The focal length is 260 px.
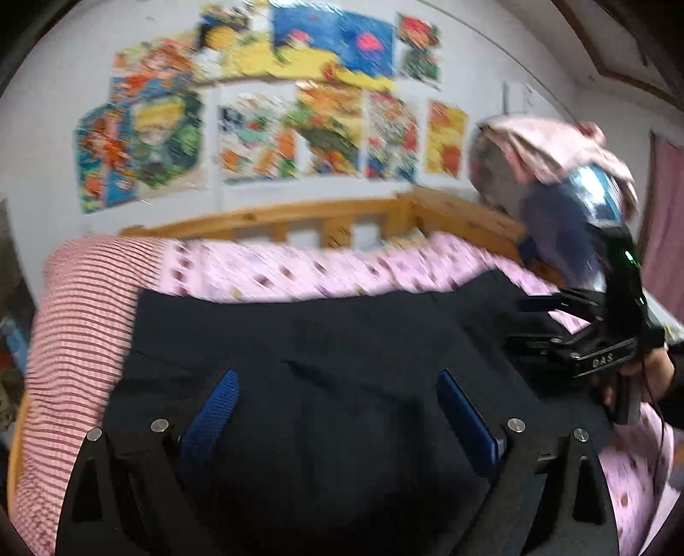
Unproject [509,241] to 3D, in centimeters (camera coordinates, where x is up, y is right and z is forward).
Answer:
(16.9, 52.0, 66.0)

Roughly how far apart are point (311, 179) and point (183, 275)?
2.371 feet

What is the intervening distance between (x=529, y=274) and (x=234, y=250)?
0.612m

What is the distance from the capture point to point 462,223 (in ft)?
2.684

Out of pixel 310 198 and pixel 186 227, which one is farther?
pixel 310 198

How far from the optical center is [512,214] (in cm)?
60.4

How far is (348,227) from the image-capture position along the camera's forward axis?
100.4 cm

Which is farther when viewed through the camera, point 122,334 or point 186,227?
point 186,227

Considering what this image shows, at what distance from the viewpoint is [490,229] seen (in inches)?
28.30

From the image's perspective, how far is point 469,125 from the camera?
101.8 cm

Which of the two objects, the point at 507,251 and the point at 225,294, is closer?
the point at 225,294

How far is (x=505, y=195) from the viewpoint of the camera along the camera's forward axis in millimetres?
587

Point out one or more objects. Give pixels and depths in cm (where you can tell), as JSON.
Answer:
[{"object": "bed", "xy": [299, 274], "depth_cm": 41.9}, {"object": "dark garment", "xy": [342, 342]}]

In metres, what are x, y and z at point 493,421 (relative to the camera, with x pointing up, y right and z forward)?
(-0.041, 0.051, 0.068)

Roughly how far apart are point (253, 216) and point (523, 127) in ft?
2.873

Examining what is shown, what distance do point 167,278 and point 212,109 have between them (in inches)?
27.37

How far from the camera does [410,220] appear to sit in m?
1.053

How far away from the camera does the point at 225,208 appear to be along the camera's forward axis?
82.5 cm
